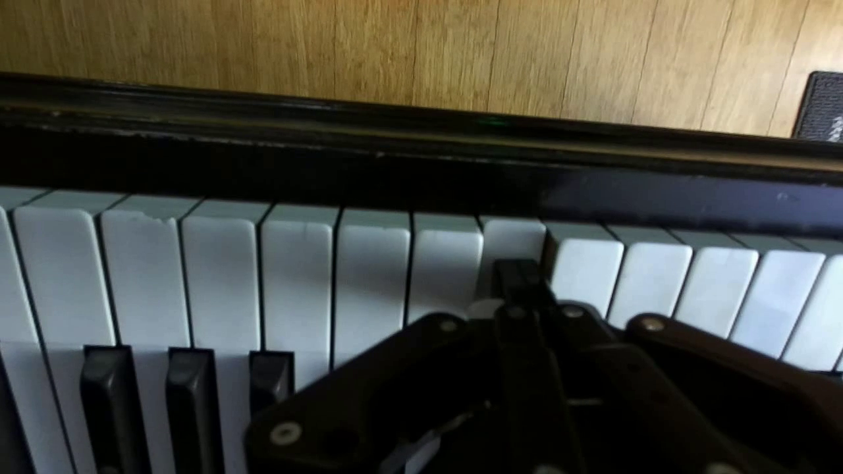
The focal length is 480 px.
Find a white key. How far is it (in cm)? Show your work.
Pixel: (297, 229)
Endpoints: (263, 296), (331, 300)
Size in the image = √((331 − 263)² + (300 − 296)²) = 68 px
Real size ≈ 2.2 cm
Depth = focal length × real size ÷ size in the image = 480 × 2.2 ÷ 68 = 15.5 cm
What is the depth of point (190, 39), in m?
0.806
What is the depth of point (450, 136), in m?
0.177
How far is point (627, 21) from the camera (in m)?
0.832
